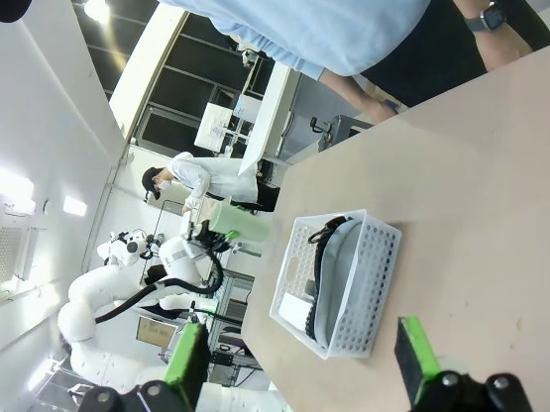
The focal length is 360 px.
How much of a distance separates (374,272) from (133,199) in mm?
5002

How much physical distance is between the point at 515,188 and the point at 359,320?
27.8 centimetres

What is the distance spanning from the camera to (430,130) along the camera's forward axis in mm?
558

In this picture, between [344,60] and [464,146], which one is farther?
[344,60]

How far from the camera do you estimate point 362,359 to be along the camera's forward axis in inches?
21.73

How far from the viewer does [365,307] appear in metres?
0.49

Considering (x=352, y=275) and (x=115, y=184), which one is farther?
(x=115, y=184)

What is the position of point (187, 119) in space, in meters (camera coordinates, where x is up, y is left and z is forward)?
(1.227, 1.225, 4.905)

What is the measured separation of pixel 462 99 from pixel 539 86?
16.4 cm

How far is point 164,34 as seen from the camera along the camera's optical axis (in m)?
4.63

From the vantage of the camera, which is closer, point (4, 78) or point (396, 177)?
point (396, 177)

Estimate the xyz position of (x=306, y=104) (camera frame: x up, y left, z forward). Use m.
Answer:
(0.942, -0.292, 3.254)

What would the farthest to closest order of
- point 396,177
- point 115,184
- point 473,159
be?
1. point 115,184
2. point 396,177
3. point 473,159

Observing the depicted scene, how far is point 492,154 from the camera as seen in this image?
1.269ft

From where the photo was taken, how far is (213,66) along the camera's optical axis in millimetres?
4838

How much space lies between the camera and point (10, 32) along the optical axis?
2065mm

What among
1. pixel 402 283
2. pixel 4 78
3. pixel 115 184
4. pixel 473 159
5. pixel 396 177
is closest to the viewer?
pixel 473 159

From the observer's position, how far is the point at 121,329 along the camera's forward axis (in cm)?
409.9

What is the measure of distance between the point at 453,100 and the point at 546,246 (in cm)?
30.8

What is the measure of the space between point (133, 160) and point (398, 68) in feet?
16.01

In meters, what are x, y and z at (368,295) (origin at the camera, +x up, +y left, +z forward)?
(-0.127, -0.133, 0.493)

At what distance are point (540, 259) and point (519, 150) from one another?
13.2cm

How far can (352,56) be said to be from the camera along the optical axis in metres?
0.62
